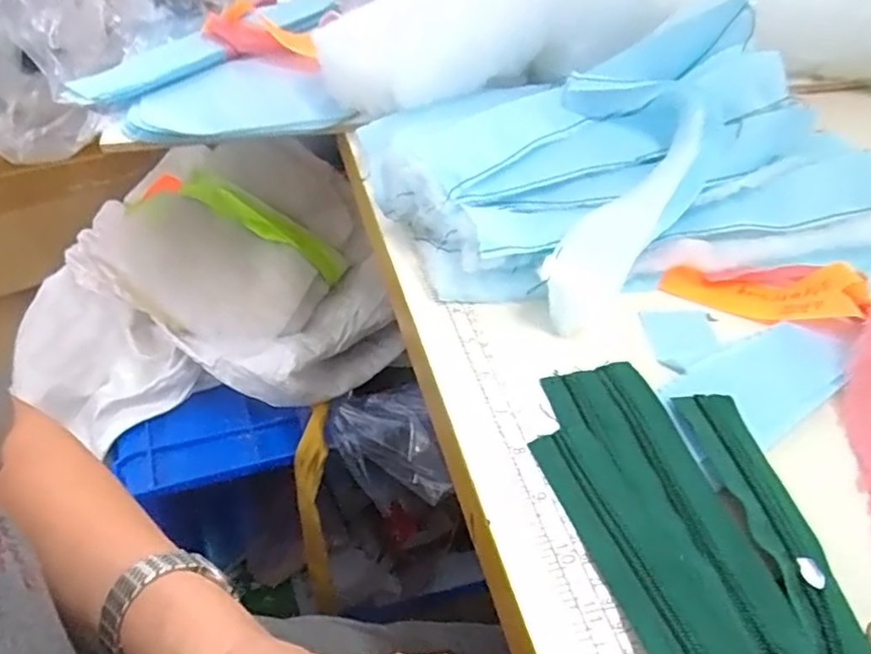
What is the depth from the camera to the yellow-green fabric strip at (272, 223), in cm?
66.1
